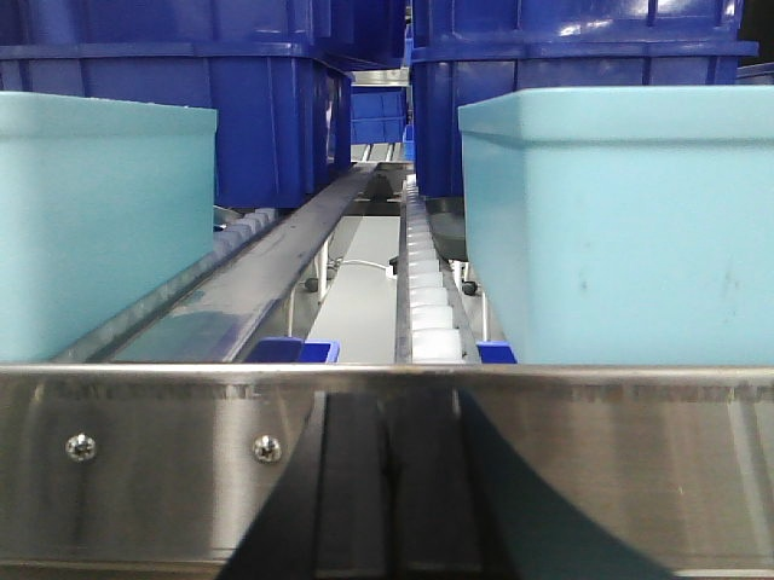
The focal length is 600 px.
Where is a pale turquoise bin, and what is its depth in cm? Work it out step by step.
Location: (105, 180)
Edges: (108, 100), (108, 317)
Apparent size = 317 - 100 = 217 px
True size ≈ 10.7 cm
Distance = focal length * true size / apparent size = 600 * 10.7 / 217 = 29.6 cm
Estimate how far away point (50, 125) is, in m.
0.250
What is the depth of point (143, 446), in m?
0.215
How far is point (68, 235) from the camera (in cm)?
26.6
